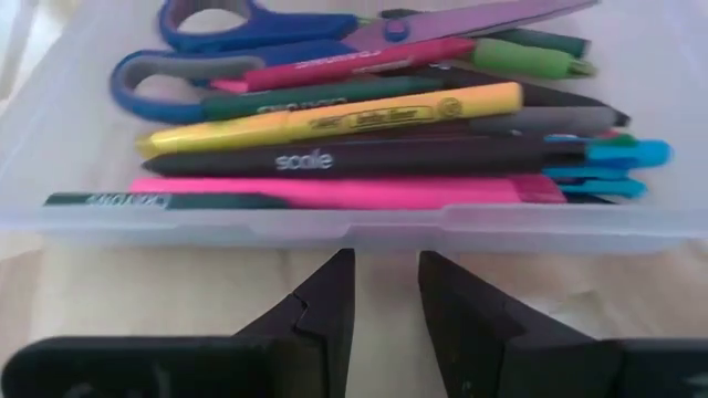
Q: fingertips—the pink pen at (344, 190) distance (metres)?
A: 0.026 metres
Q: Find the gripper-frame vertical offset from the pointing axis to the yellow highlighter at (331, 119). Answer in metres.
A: 0.041 metres up
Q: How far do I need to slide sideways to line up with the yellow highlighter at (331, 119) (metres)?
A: 0.018 metres left
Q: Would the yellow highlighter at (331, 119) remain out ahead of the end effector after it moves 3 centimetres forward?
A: no
